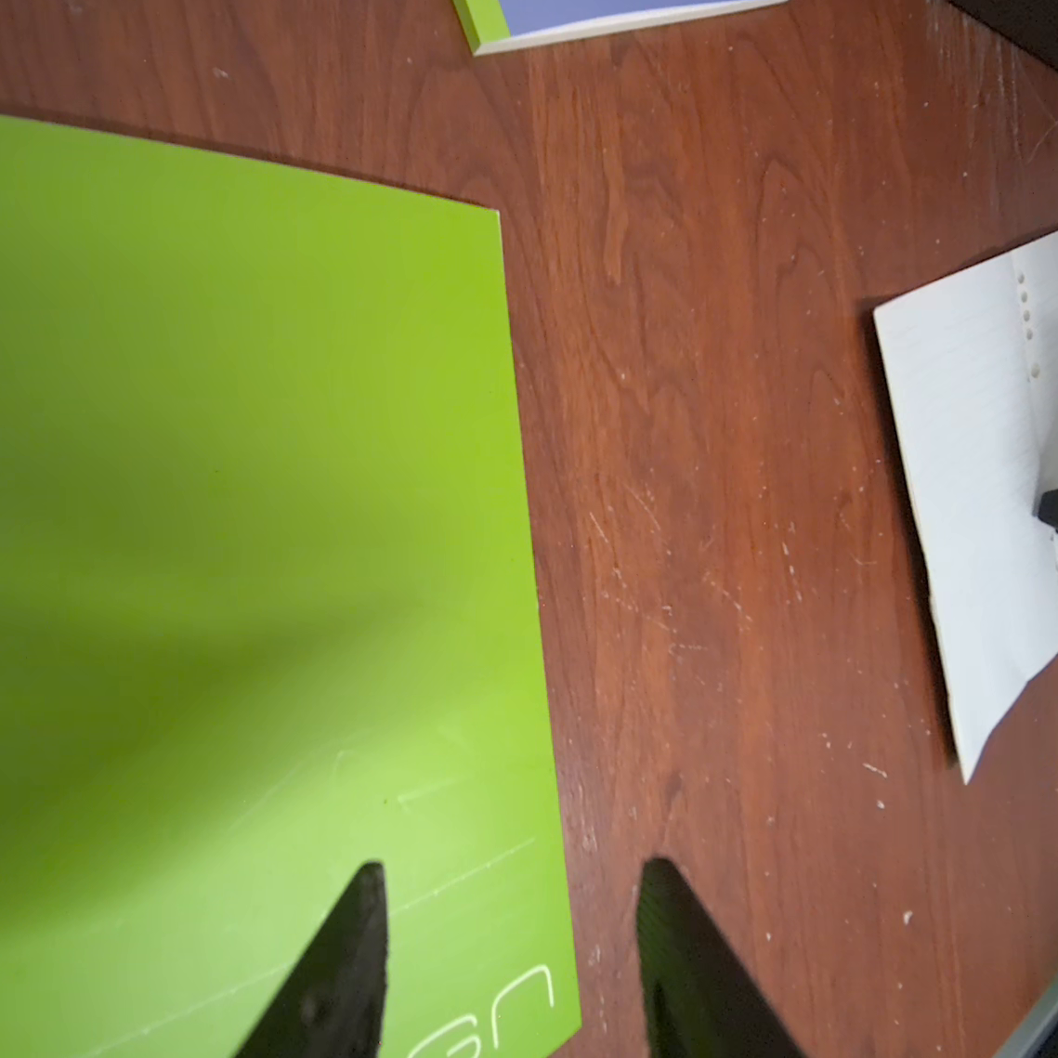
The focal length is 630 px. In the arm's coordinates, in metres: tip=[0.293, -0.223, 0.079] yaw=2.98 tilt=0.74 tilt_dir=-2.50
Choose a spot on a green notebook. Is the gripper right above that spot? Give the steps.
Green notebook: at (127, 531)
Going straight down, the gripper lands at: (380, 758)
Error right in the picture ≈ -0.052 m
Error up in the picture ≈ 0.050 m
Picture right, in the arm's axes = (cos(yaw), sin(yaw)) = (cos(2.98), sin(2.98)) = (-0.987, 0.161)
Picture up, in the arm's axes = (-sin(yaw), cos(yaw)) = (-0.161, -0.987)
Move = error right · picture right + error up · picture up = -0.052 · (-0.987, 0.161) + 0.050 · (-0.161, -0.987) = (0.043, -0.058) m
Goal = tip + move = (0.293, -0.223) + (0.043, -0.058) = (0.336, -0.281) m
Distance to move = √(0.043² + (-0.058)²) = 0.072 m
Lined up (within 0.02 m)? 0.072 ≥ 0.02, so no
